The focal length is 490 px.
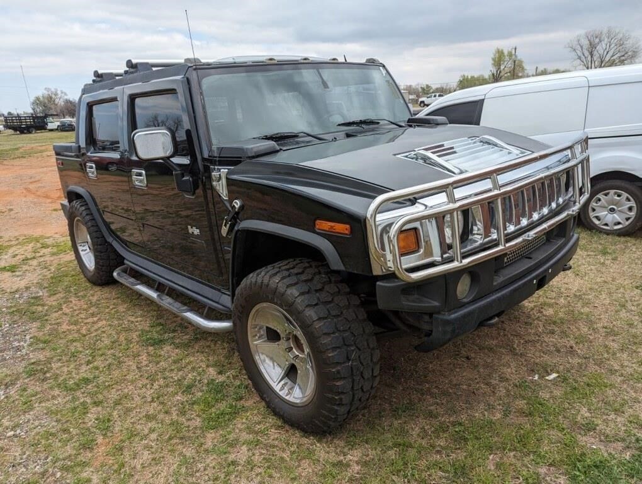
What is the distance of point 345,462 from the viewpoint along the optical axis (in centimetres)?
258

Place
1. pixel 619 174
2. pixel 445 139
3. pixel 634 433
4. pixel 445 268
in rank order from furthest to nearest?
pixel 619 174
pixel 445 139
pixel 634 433
pixel 445 268

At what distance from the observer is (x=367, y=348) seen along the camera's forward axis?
8.18 feet

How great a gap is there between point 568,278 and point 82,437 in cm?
426

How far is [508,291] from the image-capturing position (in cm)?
253

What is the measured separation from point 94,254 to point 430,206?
4009 millimetres

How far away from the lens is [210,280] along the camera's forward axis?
3541 millimetres

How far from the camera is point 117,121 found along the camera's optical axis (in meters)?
4.16

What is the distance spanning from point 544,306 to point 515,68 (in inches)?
1884

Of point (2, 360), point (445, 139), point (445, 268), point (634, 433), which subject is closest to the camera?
point (445, 268)

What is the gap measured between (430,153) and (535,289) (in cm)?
96

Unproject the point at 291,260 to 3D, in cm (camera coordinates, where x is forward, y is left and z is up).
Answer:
(278, 17, -11)

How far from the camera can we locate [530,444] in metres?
2.57

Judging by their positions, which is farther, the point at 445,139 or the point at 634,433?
the point at 445,139

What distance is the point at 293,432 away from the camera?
2.84 meters

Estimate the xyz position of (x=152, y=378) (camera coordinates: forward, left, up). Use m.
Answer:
(3.51, 1.21, -0.98)

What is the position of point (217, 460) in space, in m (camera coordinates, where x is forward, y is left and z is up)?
(2.66, 0.56, -1.19)

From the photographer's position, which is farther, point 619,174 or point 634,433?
point 619,174

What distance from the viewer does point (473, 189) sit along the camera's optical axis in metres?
2.41

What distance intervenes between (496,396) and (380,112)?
2267mm

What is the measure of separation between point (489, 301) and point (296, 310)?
3.19 feet

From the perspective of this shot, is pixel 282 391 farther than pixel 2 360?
No

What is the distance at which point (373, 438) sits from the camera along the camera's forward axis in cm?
273
